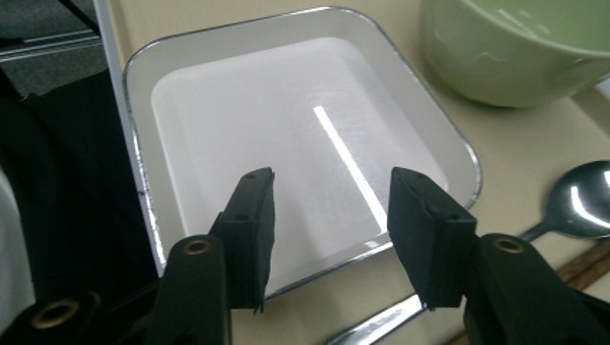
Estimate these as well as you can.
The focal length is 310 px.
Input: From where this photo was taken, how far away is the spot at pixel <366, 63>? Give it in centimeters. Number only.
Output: 20.6
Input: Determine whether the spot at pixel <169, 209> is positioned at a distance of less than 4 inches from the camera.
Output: No
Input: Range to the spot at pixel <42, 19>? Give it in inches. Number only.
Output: 44.4
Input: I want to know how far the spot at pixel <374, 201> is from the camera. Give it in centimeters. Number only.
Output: 16.1
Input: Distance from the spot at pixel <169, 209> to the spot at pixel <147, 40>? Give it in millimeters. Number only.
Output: 122
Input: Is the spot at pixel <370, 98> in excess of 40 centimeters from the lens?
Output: No
